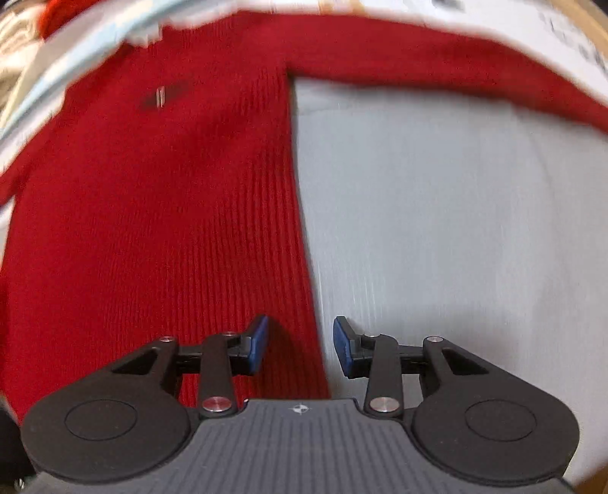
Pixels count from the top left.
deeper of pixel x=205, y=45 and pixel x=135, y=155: pixel x=205, y=45
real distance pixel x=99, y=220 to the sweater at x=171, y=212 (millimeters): 95
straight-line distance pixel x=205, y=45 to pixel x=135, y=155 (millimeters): 186
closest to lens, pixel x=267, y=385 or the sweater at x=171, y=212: pixel x=267, y=385
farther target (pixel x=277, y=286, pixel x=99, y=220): pixel x=99, y=220
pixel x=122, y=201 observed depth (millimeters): 233
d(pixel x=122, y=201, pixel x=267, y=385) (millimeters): 216
